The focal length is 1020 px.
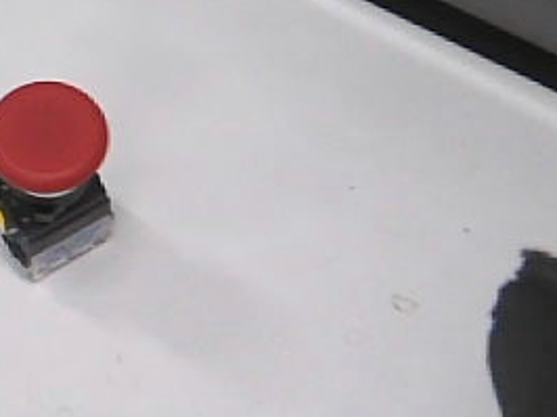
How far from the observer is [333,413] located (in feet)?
1.19

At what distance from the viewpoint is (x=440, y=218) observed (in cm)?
40.2

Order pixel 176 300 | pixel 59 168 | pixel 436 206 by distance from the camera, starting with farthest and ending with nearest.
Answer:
pixel 436 206 > pixel 176 300 > pixel 59 168

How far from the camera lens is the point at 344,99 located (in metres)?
0.42

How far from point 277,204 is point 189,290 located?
0.160ft

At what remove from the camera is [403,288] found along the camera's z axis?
38.7 centimetres

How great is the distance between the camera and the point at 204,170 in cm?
39.3

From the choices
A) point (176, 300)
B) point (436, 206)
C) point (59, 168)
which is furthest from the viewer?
point (436, 206)

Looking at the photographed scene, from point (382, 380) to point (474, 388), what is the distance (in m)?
0.03

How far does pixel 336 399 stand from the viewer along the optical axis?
36.4 centimetres

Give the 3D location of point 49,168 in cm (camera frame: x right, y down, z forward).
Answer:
(-6.8, -1.1, 30.0)

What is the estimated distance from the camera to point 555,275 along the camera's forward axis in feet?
0.34

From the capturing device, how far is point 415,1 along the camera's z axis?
443 mm

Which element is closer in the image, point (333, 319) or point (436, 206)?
point (333, 319)

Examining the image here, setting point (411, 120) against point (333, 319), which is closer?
point (333, 319)

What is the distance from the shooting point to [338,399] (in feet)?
1.20

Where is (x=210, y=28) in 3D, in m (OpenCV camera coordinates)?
(-0.028, -0.075, 0.423)

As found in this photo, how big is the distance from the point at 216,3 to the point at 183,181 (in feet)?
0.28

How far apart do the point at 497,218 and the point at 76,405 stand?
6.78 inches

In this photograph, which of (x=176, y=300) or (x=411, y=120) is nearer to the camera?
(x=176, y=300)

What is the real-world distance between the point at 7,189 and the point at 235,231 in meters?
0.09

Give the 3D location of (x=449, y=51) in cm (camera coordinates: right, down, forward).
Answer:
(7.1, -6.6, 43.7)

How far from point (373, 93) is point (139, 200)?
10.8 cm
